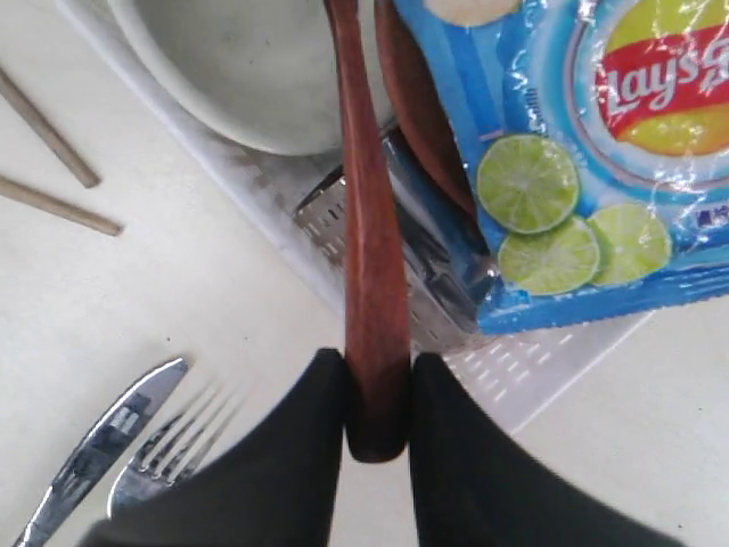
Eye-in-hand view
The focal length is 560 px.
**Question:** How far is the pale bowl at (x=227, y=56) to the surface at (x=142, y=114), in centimeters? Tell me briefly.
**Answer:** ~4.2 centimeters

**Question:** How far is the surface at (x=238, y=471) to the surface at (x=49, y=233), in centimeters? Tell me briefly.
**Answer:** ~19.8 centimeters

**Question:** How far is the surface at (x=415, y=84) to the surface at (x=548, y=488), in centimeters? Tell me briefly.
**Answer:** ~10.9 centimeters

